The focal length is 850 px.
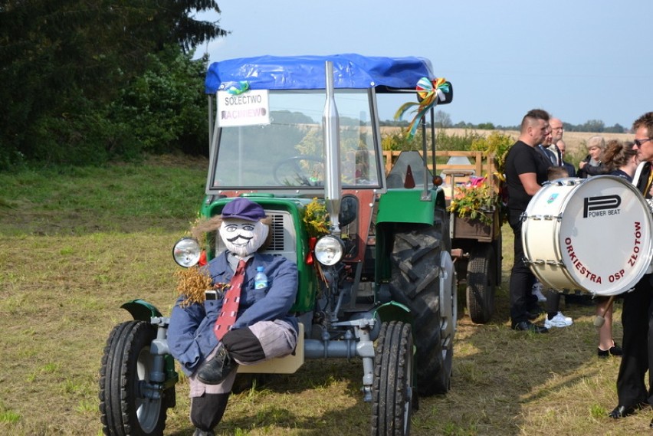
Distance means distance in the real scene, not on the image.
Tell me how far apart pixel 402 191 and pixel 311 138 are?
0.78 m

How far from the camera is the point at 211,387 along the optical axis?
421 cm

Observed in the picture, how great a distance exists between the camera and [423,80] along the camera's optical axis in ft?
18.4

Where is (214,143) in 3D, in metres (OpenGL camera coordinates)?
(-0.76, 0.50, -5.76)

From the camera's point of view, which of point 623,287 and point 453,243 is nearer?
point 623,287

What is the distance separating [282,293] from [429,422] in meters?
1.40

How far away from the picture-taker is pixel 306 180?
18.6 feet

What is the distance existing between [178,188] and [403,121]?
13323mm

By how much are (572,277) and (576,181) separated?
548mm

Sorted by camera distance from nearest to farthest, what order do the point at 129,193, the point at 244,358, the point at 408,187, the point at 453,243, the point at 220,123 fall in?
the point at 244,358 < the point at 220,123 < the point at 408,187 < the point at 453,243 < the point at 129,193

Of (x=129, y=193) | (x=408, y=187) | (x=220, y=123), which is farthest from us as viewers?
(x=129, y=193)

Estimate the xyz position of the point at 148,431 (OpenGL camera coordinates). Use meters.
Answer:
(-0.94, -1.13, -4.52)

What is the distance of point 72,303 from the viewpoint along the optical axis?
8344 mm

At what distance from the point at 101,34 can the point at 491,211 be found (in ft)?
57.9

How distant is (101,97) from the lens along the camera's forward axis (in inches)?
878

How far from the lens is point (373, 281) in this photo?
601cm

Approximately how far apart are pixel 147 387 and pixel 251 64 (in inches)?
90.5

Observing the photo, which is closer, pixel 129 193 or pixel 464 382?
pixel 464 382

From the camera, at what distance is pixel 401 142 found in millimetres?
7078

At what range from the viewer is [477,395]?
569 centimetres

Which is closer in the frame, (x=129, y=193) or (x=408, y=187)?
(x=408, y=187)

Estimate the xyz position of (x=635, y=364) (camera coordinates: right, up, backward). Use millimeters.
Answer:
(1857, -879, -5125)

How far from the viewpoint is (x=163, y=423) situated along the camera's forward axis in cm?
467
